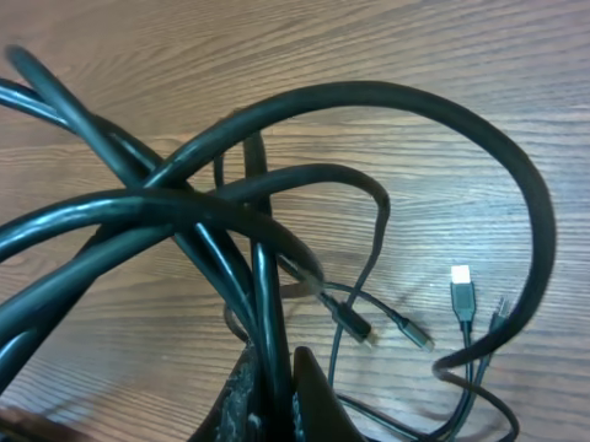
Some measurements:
Need depth of pixel 493,98 from the camera. (in millimeters) Digits only.
322
What's the depth to pixel 100,165, in millimeters? Digits only.
509
So how far away from us is pixel 494,124 in this picture, in millimeters? Digits only.
317
Depth to pixel 471,310, please. (in millimeters) Digits only.
299
How far into the scene is pixel 582,308, counting from the camera, in millimeters? Digits only.
273
For this image, is the camera closer to pixel 487,263 or not, when compared with pixel 189,102?
Yep.
Pixel 189,102 from pixel 100,165, distance, in millimeters? Digits only.
153
